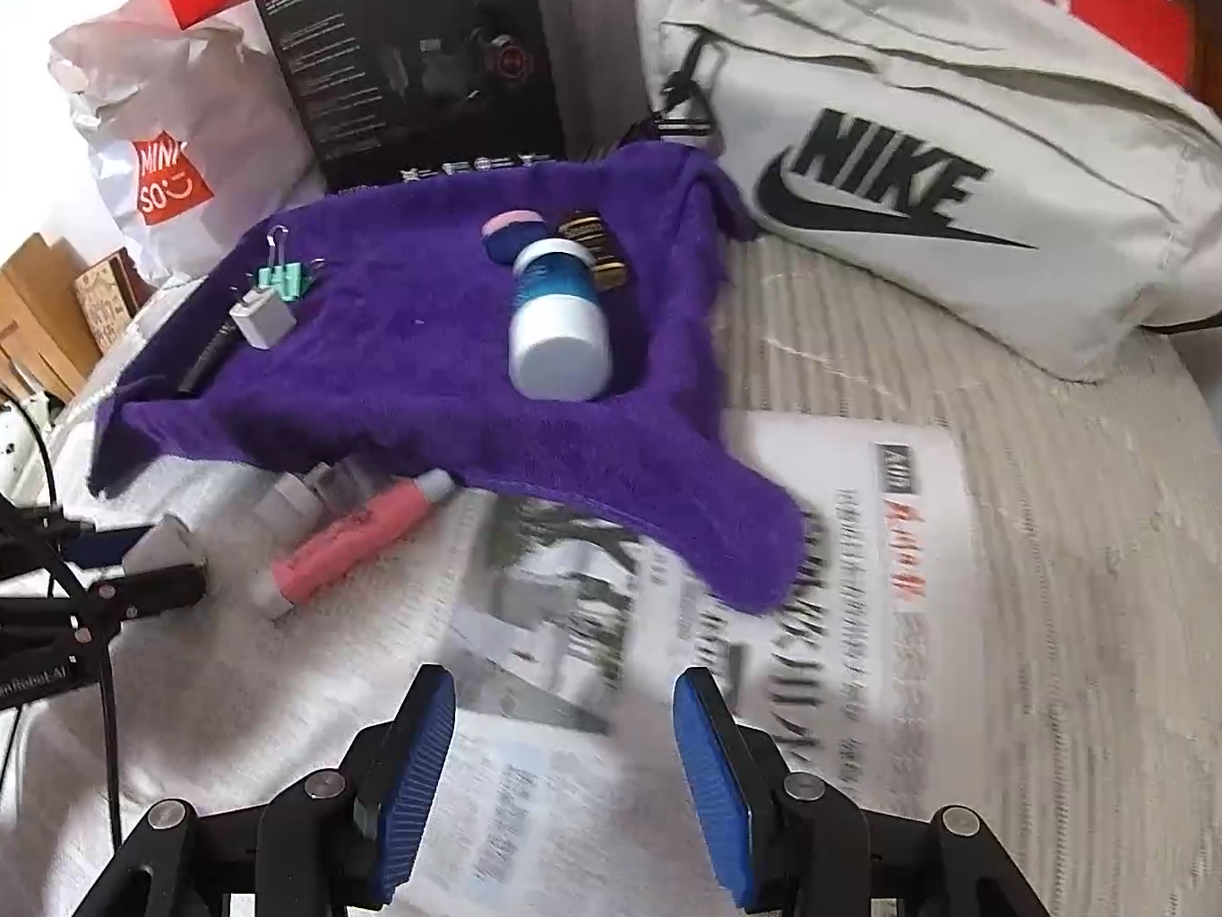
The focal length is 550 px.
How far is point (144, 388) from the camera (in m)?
0.250
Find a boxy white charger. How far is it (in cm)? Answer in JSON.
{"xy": [261, 320], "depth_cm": 26.5}
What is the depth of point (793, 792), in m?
0.071
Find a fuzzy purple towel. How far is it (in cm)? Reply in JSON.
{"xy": [408, 378], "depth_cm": 23.7}
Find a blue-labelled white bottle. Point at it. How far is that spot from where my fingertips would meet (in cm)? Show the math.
Where the fingertips would meet: at (569, 690), depth ≈ 12.9 cm
Blue-labelled white bottle: at (561, 324), depth ≈ 18.5 cm
Forward = object depth - fingertip depth = 18.5 - 12.9 = 5.6 cm
Right of the fingertips ≈ -0.2 cm
Down from the fingertips ≈ -11.2 cm
Straight-line distance = √(forward² + right² + down²) = √(5.6² + (-0.2)² + (-11.2)²) = 12.5 cm
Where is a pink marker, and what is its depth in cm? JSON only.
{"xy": [350, 544], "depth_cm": 18.7}
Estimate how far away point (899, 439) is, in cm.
17.3
